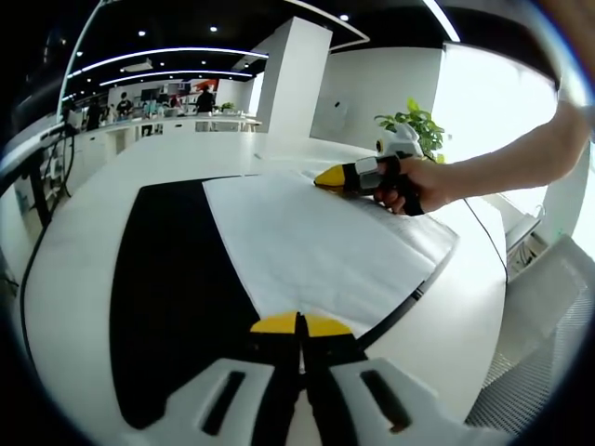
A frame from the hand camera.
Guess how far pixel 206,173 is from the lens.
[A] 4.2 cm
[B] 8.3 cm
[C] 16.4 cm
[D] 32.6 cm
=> D
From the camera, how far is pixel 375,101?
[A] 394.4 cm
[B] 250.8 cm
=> B
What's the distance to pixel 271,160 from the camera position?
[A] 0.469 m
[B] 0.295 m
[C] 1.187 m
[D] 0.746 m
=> A
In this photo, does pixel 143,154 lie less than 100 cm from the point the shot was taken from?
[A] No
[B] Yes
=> B
